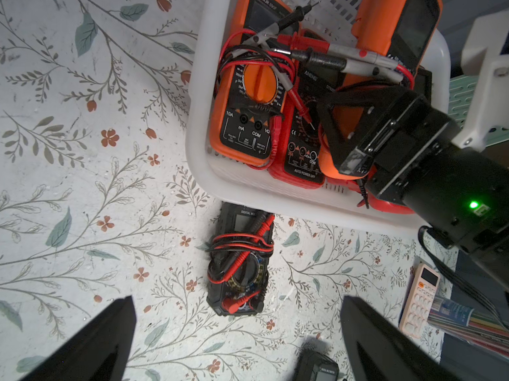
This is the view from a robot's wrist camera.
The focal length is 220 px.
Q1. How far is it, along the gripper's heading, from the fingertips to the orange multimeter at (398, 24)? In millimeters, please. Roughly is fine.
A1. 179 mm

